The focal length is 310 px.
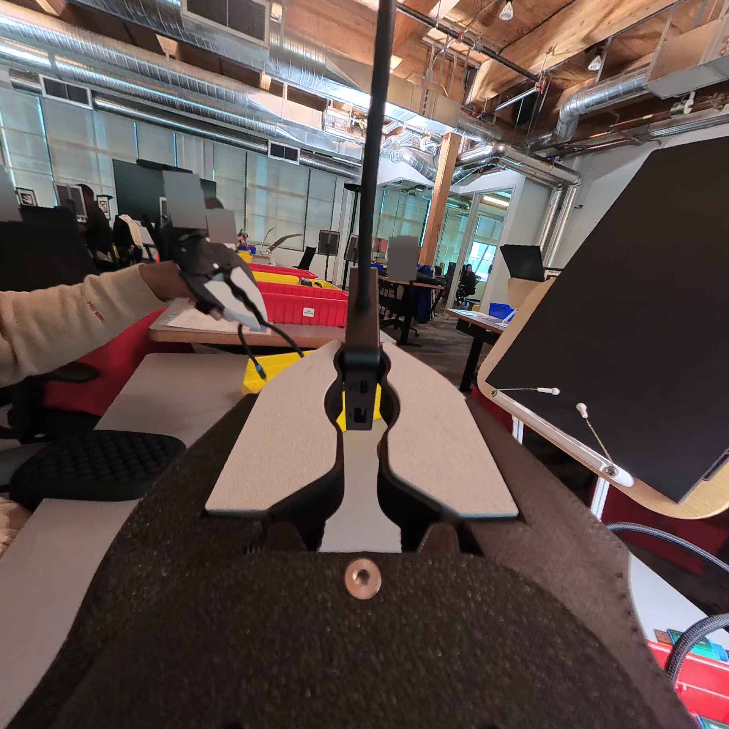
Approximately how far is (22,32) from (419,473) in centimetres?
678.0

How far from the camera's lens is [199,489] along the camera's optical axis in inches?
2.61

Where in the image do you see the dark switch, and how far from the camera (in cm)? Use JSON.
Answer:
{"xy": [360, 398], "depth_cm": 12.3}

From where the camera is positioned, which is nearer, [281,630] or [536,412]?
[281,630]

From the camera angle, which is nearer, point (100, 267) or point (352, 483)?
point (352, 483)

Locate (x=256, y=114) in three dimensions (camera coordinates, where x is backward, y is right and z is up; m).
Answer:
(-4.875, -1.722, 3.991)

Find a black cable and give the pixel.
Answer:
[376,158]

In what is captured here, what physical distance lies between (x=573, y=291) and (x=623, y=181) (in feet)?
17.123

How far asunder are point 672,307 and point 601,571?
0.474m

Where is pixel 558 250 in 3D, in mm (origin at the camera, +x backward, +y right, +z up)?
(-4771, 3029, 1774)

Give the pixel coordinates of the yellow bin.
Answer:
(284,365)

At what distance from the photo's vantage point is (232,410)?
0.290 feet

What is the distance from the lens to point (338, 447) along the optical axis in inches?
3.04

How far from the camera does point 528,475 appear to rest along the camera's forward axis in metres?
0.072

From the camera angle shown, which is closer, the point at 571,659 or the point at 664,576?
the point at 571,659

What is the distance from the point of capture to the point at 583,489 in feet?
5.707

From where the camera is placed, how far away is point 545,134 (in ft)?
12.451

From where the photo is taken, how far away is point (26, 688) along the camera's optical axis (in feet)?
0.755

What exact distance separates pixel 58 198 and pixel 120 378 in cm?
382.3

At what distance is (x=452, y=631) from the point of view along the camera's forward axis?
0.044 metres
